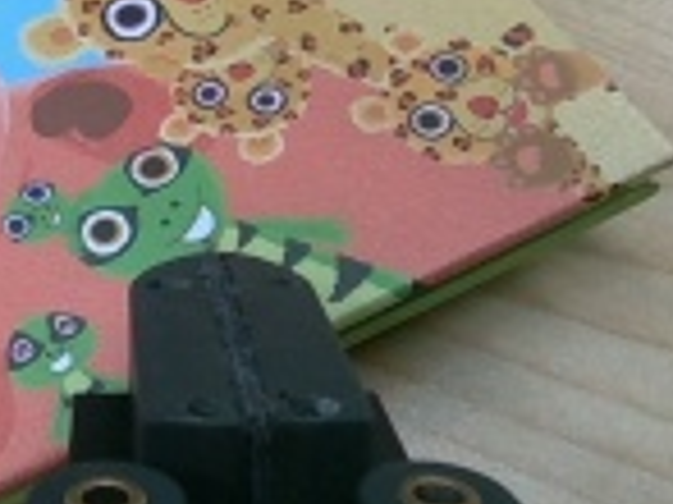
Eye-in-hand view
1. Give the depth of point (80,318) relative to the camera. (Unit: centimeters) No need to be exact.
That's 10 centimeters.
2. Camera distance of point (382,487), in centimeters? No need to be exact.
Looks like 7 centimeters.
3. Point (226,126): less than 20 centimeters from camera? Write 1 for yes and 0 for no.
1
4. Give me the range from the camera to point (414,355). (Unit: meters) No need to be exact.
Its depth is about 0.14 meters.
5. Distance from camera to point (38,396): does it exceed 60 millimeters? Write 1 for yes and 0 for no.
1
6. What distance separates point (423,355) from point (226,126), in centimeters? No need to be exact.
Looks like 4 centimeters.
